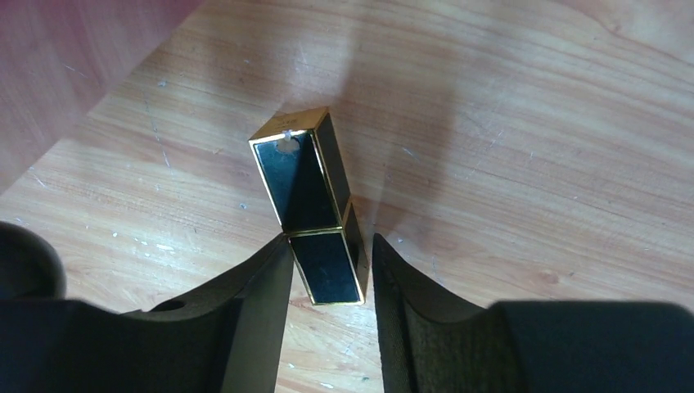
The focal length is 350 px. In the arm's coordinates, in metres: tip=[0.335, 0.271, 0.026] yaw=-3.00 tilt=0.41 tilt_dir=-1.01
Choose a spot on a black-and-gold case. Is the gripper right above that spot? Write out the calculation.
Black-and-gold case: pixel (315, 213)
Spot straight below the gripper: (329, 240)
Offset right in the image ≈ -0.001 m
Offset up in the image ≈ 0.022 m
Image right, in the arm's axes = (cos(yaw), sin(yaw)) = (cos(-3.00), sin(-3.00)) = (-0.990, -0.141)
Image up, in the arm's axes = (-sin(yaw), cos(yaw)) = (0.141, -0.990)
Move = offset right × image right + offset up × image up = -0.001 × (-0.990, -0.141) + 0.022 × (0.141, -0.990) = (0.004, -0.022) m
New position = tip + move = (0.335, 0.271) + (0.004, -0.022) = (0.339, 0.249) m
Distance to move = √(0.004² + (-0.022)²) = 0.022 m
Lined up (within 0.02 m)? 0.022 ≥ 0.02, so no
